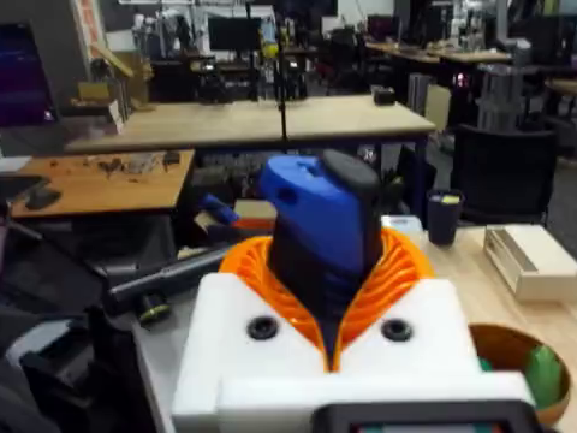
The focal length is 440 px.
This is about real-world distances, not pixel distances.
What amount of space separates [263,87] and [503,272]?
3343mm

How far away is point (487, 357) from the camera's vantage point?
0.541 m

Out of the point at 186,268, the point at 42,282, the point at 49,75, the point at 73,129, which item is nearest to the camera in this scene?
the point at 186,268

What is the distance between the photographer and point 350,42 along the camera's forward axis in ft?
16.964

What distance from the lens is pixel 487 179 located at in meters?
1.964

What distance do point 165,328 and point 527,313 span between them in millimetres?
646

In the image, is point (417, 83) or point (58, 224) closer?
point (58, 224)

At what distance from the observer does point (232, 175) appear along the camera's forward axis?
9.190ft

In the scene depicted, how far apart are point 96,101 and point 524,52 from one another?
3.350m

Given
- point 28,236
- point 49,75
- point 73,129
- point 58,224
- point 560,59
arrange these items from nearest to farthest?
point 28,236 < point 58,224 < point 73,129 < point 49,75 < point 560,59

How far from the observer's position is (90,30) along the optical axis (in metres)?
3.590

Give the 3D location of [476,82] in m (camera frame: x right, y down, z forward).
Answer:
(1.784, -1.274, 4.038)

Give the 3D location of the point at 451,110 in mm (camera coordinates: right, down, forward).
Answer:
(1599, -1047, 4201)

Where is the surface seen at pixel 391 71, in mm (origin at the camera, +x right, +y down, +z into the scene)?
(1186, -1674, 4976)

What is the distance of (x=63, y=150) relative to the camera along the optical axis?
2.483m

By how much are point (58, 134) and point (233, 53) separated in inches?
78.85

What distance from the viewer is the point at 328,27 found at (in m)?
5.531

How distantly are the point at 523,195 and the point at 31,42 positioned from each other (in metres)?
2.163

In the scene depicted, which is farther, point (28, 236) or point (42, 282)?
point (28, 236)

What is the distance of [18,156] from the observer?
7.488 ft

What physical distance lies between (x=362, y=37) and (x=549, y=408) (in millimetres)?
5437

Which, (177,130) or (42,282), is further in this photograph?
(177,130)

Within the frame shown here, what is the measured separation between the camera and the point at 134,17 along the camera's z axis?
4.753m
